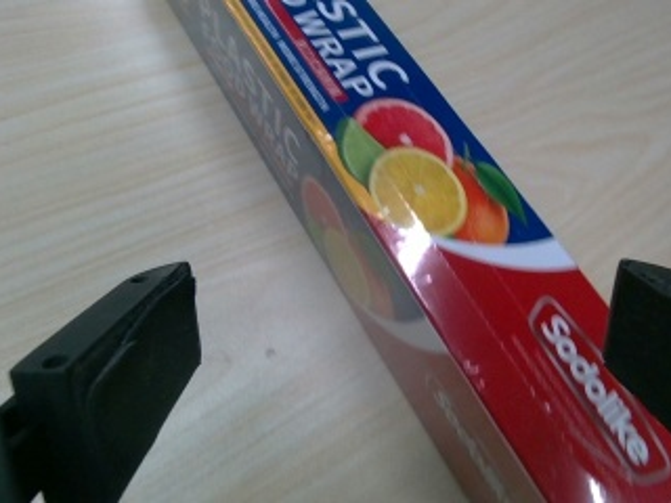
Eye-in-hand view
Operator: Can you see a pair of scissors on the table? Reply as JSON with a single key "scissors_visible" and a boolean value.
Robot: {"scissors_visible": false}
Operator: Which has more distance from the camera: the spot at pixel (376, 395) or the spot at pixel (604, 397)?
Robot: the spot at pixel (376, 395)
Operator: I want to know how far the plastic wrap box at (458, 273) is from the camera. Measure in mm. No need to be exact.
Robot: 123 millimetres
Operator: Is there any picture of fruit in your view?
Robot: Yes, there is fruit pictured on the box.
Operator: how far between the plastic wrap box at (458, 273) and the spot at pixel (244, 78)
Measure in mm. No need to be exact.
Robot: 112 millimetres
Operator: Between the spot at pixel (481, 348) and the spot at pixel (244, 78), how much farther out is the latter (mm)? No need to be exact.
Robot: 61 millimetres
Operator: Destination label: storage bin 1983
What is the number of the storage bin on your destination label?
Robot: The destination label says storage bin 1983.
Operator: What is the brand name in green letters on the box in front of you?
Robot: Sodolike, but the letters are white.
